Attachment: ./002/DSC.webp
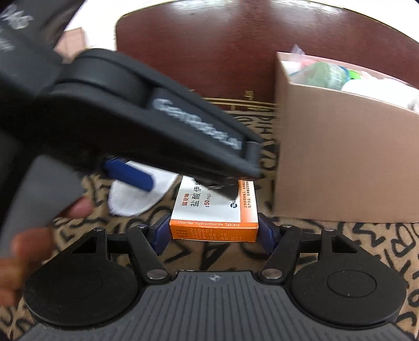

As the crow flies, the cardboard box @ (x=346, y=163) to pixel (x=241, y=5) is 33.1 centimetres.
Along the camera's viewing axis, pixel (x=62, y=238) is 13.6 centimetres out.
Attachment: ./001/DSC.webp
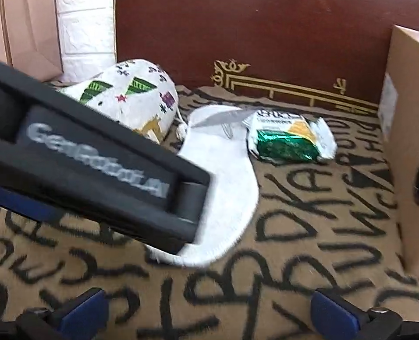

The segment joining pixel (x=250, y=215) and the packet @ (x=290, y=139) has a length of 8.0 centimetres.
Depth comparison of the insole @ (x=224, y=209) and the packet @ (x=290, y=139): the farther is the packet.
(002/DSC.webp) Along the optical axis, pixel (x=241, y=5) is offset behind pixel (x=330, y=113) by 16.0 centimetres.
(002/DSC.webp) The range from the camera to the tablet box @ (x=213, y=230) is 11.0 centimetres.
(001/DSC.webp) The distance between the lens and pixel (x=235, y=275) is 16.0 centimetres.
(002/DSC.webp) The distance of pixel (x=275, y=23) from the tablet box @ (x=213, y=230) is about 35.1 centimetres.
